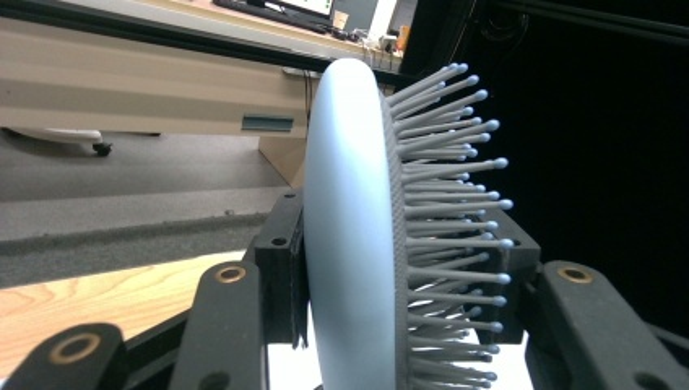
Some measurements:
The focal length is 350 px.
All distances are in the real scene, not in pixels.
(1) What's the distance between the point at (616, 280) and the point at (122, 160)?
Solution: About 74.7 in.
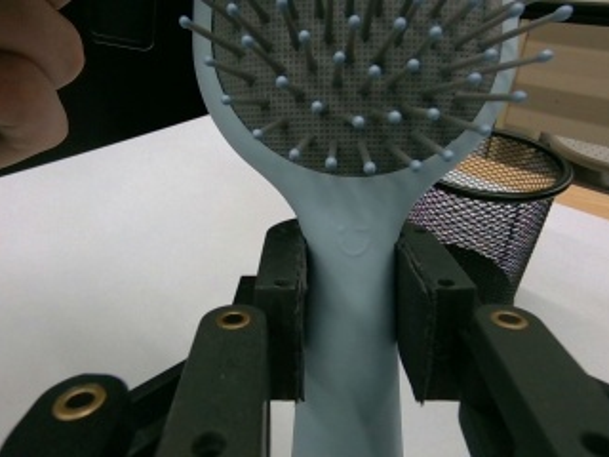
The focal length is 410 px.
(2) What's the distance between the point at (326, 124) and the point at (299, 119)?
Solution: About 0.2 in.
